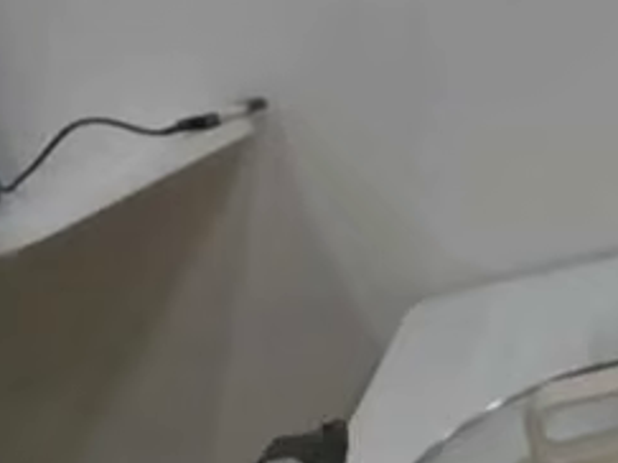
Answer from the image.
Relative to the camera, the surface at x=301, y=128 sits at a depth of 31.1 in.
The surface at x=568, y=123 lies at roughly 27.6 in from the camera.
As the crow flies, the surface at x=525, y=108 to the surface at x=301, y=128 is 8.2 in.
